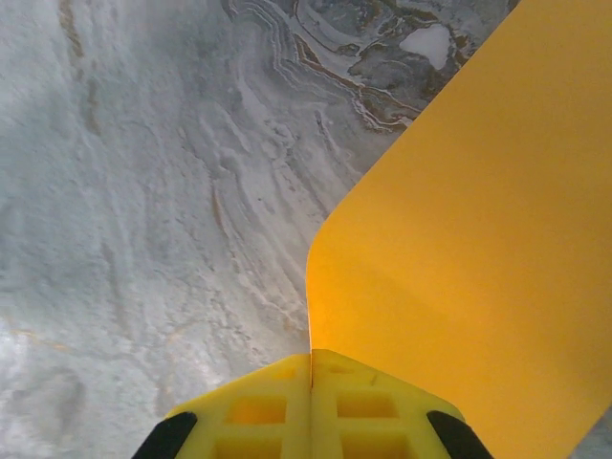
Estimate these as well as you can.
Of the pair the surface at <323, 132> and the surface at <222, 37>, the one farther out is the surface at <222, 37>.
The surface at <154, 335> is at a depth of 154mm.
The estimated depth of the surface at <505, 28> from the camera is 143mm.
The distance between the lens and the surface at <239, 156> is 165mm.
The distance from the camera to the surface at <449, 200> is 130mm.
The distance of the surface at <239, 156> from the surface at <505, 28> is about 118mm.
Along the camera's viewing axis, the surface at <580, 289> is 115mm out.
